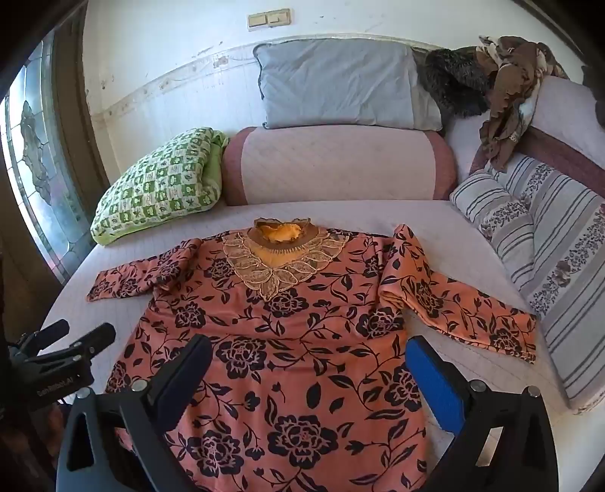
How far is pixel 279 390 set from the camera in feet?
0.855

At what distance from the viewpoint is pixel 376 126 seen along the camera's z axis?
64.4cm

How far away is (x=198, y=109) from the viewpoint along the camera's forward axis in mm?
744

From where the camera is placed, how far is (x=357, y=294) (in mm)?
373

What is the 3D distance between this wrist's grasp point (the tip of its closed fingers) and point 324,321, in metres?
0.217

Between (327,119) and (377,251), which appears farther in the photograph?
(327,119)

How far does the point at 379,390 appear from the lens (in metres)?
0.252

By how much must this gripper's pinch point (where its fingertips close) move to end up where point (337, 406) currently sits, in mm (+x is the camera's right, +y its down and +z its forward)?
(36, 132, 113)

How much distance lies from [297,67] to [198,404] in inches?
35.76

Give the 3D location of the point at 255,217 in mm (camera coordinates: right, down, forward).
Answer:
(-134, -126, 589)

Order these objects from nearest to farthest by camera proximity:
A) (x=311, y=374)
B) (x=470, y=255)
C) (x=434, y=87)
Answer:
(x=311, y=374), (x=470, y=255), (x=434, y=87)

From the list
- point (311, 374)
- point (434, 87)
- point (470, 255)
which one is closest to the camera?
point (311, 374)

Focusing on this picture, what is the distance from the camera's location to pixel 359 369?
0.276m

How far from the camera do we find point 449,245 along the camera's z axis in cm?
44.8

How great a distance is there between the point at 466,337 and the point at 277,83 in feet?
2.843

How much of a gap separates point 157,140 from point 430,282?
47.02 inches

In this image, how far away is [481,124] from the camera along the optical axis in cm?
51.1

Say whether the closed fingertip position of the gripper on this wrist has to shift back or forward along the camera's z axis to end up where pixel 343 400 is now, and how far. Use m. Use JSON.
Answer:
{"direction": "forward", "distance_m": 0.118}

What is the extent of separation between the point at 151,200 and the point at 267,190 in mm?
370

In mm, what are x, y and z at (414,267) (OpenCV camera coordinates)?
(181, 3, 362)

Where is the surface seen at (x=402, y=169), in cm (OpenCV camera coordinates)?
(30.0, -29.9, 64.4)

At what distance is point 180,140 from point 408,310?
798mm

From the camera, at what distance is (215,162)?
0.663 m

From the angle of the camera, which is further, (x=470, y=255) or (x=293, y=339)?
(x=470, y=255)

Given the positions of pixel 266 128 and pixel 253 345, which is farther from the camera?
pixel 266 128

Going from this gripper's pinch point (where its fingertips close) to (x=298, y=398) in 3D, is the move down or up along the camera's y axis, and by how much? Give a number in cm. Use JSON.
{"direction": "down", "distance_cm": 12.6}
